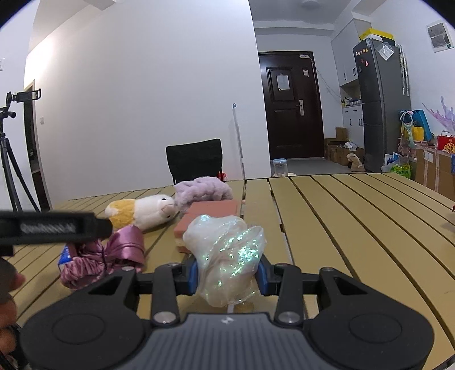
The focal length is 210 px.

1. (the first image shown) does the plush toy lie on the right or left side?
left
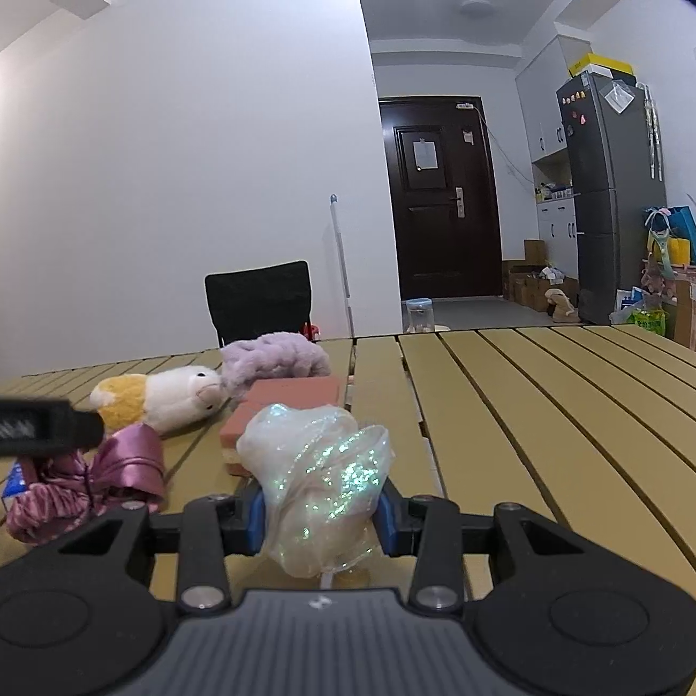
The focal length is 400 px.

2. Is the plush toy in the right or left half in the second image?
left
